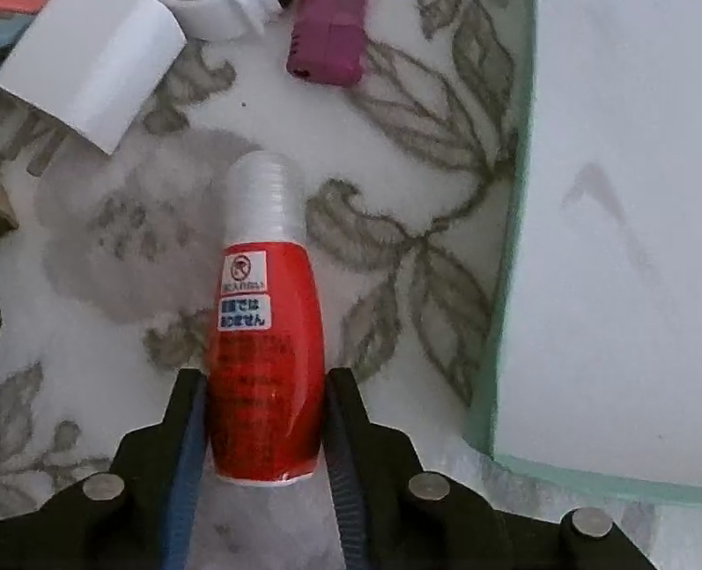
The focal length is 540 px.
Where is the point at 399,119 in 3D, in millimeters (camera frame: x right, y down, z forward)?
(14, -45, 143)

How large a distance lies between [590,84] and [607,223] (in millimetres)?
42

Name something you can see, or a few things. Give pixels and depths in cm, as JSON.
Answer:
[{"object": "red glue bottle", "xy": [264, 372], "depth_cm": 11.3}]

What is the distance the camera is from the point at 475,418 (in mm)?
120

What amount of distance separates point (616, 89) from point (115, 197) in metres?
0.150

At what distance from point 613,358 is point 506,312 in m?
0.049

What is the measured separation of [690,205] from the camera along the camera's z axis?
0.133 meters

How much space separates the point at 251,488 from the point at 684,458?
11.7 cm

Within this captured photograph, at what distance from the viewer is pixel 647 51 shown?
0.141 meters

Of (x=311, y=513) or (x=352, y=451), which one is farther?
(x=311, y=513)

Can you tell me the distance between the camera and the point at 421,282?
0.136m

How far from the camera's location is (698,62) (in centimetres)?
14.0

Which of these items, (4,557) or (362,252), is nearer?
(4,557)

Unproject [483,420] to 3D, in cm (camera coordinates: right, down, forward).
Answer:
(2.9, 2.9, 11.1)

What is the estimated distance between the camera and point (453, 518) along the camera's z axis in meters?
0.075

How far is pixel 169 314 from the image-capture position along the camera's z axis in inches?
5.40

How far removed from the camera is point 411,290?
5.35 inches
